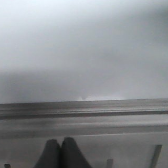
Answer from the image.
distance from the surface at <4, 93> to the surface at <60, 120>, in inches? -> 2 in
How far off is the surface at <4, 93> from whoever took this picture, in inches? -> 8 in
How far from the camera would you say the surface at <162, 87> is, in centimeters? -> 21 cm
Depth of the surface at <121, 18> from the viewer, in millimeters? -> 207 mm
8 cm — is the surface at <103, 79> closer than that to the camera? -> No
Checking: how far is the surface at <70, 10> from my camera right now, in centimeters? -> 20 cm
